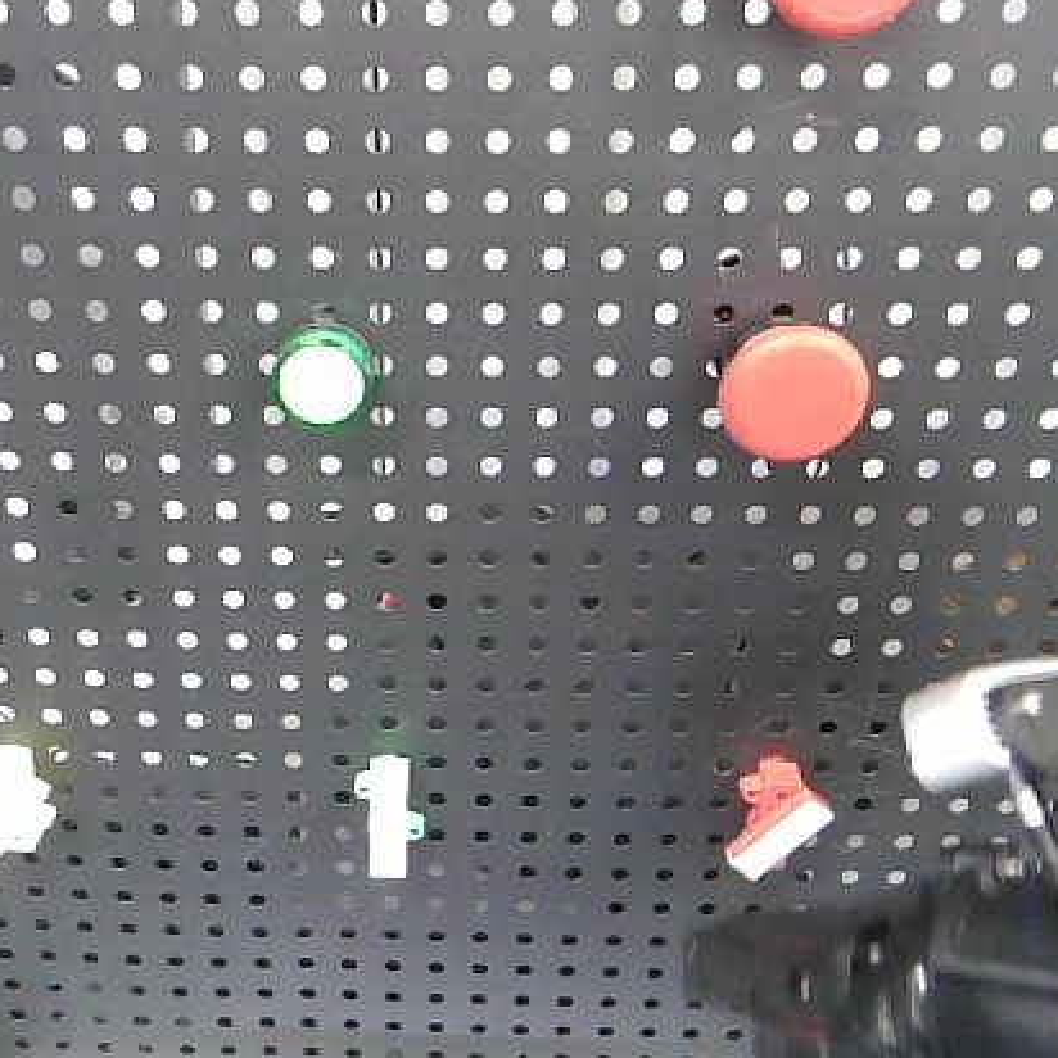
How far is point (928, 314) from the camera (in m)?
0.349
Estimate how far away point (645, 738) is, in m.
0.413
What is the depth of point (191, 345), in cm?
35.6
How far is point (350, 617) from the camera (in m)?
0.395
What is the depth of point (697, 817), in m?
0.429
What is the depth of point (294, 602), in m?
0.393
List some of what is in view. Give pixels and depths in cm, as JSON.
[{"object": "green illuminated push button", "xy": [324, 376], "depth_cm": 34.6}]
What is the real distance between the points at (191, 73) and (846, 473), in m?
0.215
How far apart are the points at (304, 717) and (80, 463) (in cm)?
11.0
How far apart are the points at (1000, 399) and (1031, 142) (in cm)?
7.3
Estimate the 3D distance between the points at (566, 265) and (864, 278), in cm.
8.1
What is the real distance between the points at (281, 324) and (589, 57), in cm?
10.9
